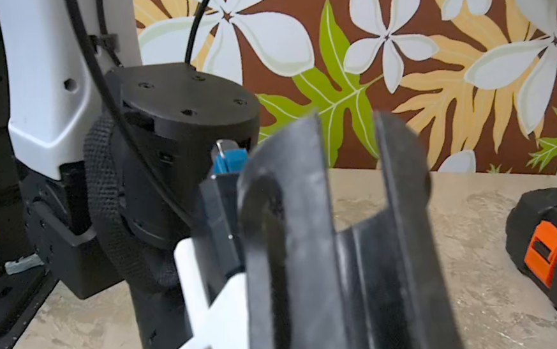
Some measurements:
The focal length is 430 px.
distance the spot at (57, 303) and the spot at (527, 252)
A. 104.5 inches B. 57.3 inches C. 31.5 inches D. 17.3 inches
D. 17.3 inches
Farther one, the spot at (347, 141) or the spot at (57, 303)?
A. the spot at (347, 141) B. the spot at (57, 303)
A. the spot at (347, 141)
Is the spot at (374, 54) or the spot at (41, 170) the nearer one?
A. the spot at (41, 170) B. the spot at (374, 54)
A. the spot at (41, 170)
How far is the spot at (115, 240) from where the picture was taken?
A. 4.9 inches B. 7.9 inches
B. 7.9 inches
